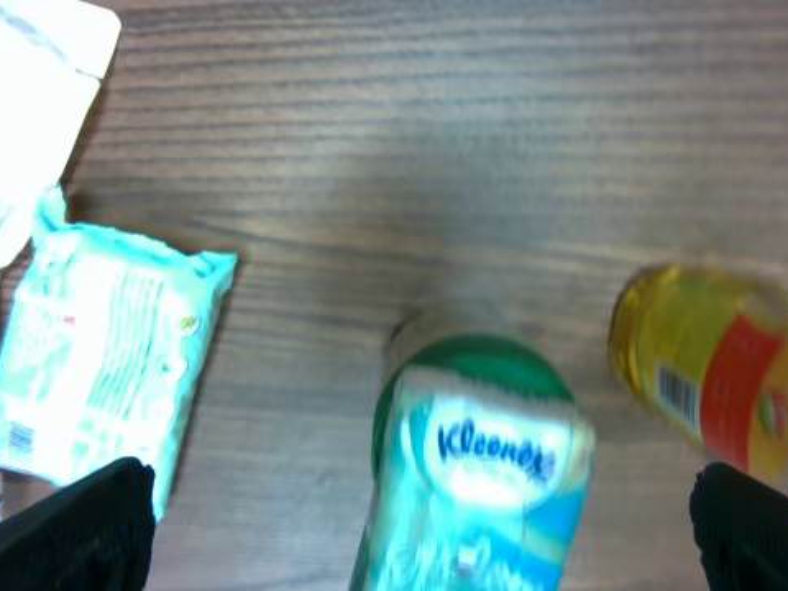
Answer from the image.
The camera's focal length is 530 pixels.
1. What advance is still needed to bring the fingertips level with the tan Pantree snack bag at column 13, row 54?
Roughly 14.0cm
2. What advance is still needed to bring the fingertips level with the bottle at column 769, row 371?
Roughly 4.7cm
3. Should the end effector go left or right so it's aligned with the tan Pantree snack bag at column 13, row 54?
Left
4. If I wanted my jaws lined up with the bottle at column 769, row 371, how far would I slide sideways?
8.7cm right
